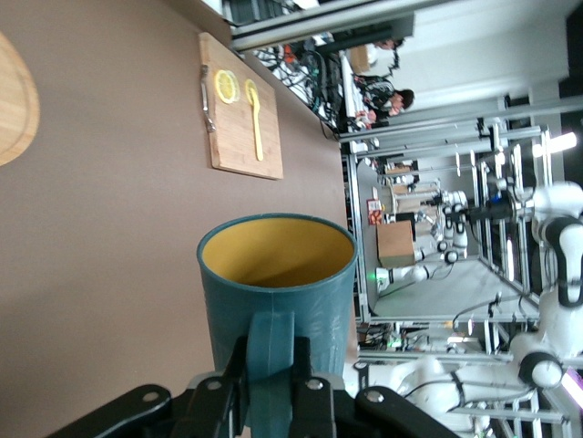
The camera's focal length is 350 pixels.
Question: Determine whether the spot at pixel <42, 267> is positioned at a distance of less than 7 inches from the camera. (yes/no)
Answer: no

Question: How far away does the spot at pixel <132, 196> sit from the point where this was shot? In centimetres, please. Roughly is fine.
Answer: about 44 centimetres

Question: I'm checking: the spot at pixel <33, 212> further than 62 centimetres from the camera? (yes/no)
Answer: no

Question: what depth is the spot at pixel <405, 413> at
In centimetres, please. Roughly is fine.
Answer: about 10 centimetres

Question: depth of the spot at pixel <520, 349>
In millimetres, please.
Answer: about 1040 millimetres

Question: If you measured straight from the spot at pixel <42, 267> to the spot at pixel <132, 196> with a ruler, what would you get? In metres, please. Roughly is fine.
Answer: about 0.14 metres

